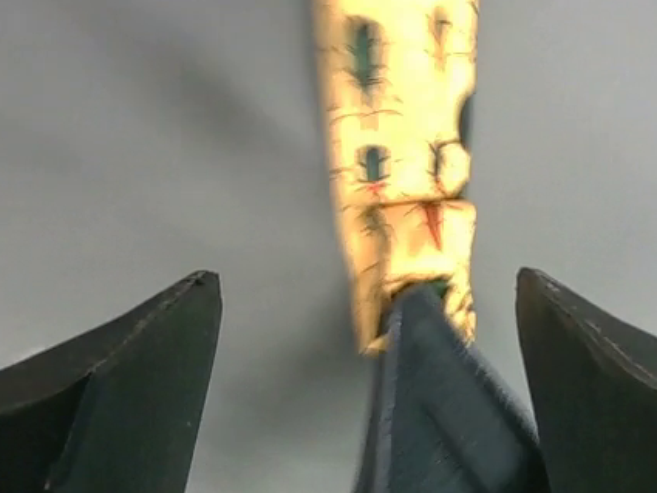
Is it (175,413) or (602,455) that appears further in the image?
(175,413)

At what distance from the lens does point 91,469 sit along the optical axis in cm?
8.6

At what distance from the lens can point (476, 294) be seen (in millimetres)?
235

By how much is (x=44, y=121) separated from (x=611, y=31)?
0.174 metres

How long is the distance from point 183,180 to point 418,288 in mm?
81

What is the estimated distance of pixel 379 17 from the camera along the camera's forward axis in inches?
6.27

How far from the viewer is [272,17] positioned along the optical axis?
164mm

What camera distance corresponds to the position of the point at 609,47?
187 mm

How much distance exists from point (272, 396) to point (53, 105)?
0.439 ft

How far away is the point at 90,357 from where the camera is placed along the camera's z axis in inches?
3.73

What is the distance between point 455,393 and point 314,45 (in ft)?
0.370

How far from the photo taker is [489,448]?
0.184 metres

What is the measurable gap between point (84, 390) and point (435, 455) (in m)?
0.125

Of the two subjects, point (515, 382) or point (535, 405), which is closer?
point (535, 405)

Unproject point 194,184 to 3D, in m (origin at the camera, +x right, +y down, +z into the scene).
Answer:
(-0.041, -0.019, 0.187)

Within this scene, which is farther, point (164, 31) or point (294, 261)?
point (294, 261)

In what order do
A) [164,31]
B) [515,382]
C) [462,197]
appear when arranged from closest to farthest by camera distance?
1. [164,31]
2. [462,197]
3. [515,382]

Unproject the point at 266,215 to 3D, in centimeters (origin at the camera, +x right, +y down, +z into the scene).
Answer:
(-2.0, -1.0, 19.7)

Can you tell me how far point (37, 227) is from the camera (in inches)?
7.28

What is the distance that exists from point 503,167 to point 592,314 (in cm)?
10.4

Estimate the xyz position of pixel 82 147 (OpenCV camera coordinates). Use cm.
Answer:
(-7.0, -2.8, 17.4)

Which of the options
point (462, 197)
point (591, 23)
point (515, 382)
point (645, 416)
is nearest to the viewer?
point (645, 416)

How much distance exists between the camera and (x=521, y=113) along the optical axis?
19.5 centimetres
